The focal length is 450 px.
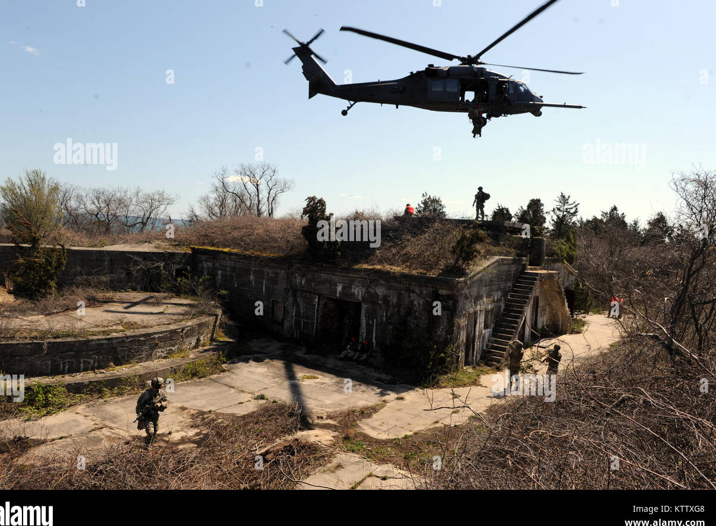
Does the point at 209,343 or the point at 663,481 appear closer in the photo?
the point at 663,481

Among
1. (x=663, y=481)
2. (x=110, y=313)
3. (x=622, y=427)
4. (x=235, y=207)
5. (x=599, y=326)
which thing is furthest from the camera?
(x=235, y=207)

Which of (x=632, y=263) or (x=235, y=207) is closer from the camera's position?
(x=632, y=263)

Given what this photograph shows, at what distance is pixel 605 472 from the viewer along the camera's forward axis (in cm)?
497

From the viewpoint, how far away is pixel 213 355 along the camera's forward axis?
13.3 metres

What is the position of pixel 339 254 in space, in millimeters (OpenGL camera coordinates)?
(-642, 299, -15613)

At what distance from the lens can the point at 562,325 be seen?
2012 centimetres

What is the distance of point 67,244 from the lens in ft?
61.1

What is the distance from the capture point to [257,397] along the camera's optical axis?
11.1m

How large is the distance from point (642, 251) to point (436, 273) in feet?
68.9

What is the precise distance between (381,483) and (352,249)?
32.4 ft

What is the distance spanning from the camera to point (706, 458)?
16.1ft

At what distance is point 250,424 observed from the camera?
30.5ft

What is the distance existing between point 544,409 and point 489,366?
757 centimetres

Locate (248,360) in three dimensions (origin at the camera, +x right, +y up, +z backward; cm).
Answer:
(-344, -307, -1417)

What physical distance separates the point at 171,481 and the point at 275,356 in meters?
8.52

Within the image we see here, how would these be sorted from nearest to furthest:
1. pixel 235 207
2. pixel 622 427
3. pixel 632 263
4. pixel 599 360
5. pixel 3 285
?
pixel 622 427
pixel 599 360
pixel 3 285
pixel 632 263
pixel 235 207

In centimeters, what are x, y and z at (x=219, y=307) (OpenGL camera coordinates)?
(-491, -158, -1586)

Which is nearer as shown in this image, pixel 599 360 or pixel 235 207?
pixel 599 360

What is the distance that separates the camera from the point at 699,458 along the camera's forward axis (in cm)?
501

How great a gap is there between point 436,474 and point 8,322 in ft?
35.2

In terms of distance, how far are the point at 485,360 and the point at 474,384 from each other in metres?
2.23

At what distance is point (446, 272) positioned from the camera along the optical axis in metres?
13.6
